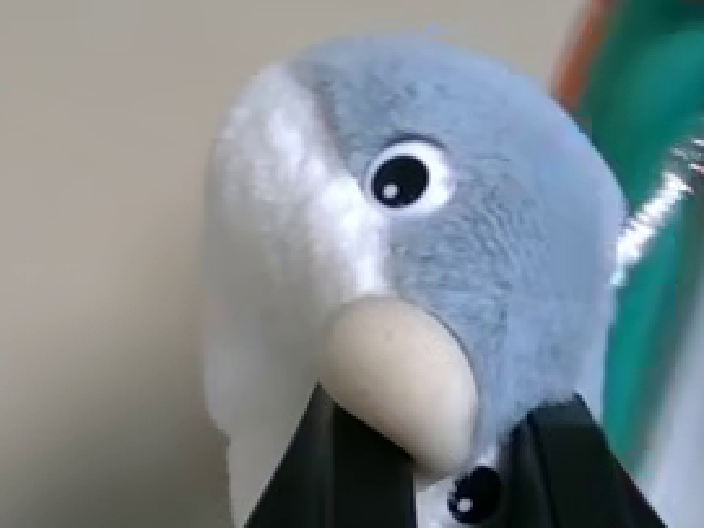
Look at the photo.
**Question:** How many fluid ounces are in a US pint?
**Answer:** 16 US fluid ounces

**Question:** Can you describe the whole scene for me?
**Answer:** A fuzzy grey-blue and white plush animal with round black-and-white eyes and a smooth beige snout or beak fills much of the view, with black gripper fingers at the bottom. Behind it is a plain beige surface, and on the right there is something blurry and green with a shiny silvery strip near it.

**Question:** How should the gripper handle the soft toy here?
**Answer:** Close gently around its soft body, squeezing only enough to hold it without pulling at the eyes or nose.

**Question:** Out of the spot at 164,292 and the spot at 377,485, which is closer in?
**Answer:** the spot at 377,485

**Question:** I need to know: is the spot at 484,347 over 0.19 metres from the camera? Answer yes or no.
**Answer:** no

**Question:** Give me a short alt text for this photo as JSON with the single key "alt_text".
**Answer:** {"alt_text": "Close-up of a plush animal toy in front of a gripper's dark jaws"}

